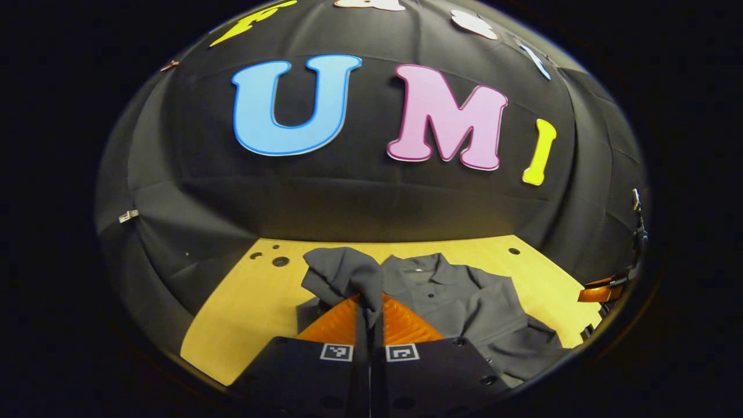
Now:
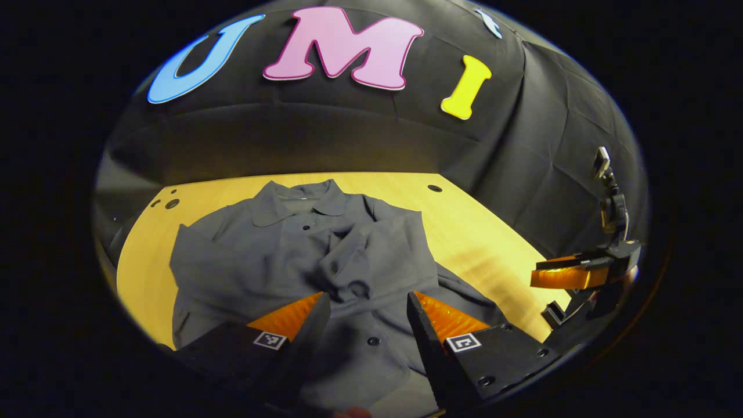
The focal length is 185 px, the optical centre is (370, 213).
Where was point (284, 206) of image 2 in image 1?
[409, 278]
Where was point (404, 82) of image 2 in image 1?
[498, 161]
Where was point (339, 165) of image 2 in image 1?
[437, 235]
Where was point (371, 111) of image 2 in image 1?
[472, 190]
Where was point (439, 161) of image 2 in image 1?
[514, 223]
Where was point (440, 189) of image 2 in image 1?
[518, 251]
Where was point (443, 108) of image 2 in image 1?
[524, 179]
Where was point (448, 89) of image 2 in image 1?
[527, 159]
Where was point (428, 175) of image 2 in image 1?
[506, 237]
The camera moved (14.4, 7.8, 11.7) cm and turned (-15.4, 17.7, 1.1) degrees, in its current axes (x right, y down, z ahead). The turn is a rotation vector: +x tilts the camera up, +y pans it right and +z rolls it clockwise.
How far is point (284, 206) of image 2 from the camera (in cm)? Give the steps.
In image 1: (409, 278)
Lens distortion: too large to triangulate
Depth ~ 38.6 cm
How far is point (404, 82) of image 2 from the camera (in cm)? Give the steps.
In image 1: (498, 161)
Lens distortion: too large to triangulate
Depth ~ 36.8 cm
